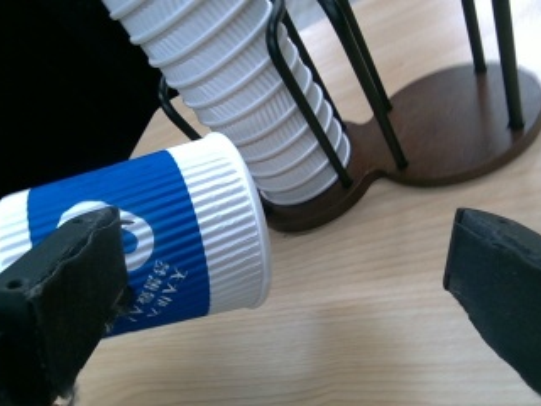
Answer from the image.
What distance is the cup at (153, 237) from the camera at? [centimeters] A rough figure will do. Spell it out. Twelve centimetres
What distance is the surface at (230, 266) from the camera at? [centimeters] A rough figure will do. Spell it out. Thirteen centimetres
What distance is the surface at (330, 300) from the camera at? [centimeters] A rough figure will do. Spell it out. Twenty-two centimetres
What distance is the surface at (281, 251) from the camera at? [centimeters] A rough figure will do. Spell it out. Twenty-seven centimetres
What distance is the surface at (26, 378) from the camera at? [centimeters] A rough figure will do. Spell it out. Six centimetres
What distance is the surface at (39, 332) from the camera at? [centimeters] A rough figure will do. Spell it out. Six centimetres
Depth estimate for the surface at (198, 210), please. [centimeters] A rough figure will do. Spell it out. Thirteen centimetres
